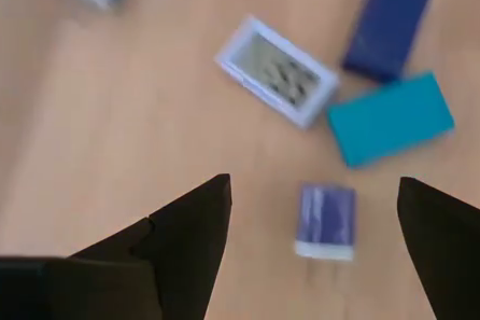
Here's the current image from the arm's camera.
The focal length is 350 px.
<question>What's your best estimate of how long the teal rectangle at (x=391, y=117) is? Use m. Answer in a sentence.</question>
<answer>Taking its longest dimension, the teal rectangle at (x=391, y=117) measures about 0.064 metres.</answer>
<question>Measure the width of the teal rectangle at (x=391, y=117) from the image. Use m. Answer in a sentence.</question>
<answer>Edge to edge, the teal rectangle at (x=391, y=117) spans 0.035 metres.</answer>
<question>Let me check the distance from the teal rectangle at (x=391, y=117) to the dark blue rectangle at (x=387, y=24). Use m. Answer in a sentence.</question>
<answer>The dark blue rectangle at (x=387, y=24) lies at a distance from the teal rectangle at (x=391, y=117) of about 0.055 metres.</answer>
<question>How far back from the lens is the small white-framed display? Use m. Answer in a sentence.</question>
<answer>The distance from the camera to the small white-framed display is 0.210 metres.</answer>
